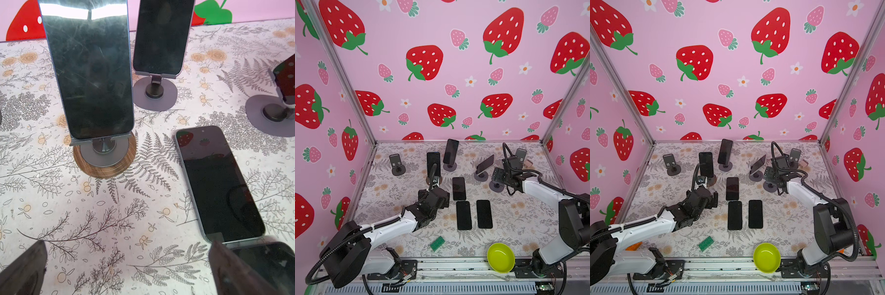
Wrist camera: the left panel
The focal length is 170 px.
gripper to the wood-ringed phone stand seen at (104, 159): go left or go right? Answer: Left
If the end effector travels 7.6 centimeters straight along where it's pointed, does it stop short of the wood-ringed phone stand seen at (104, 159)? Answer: Yes
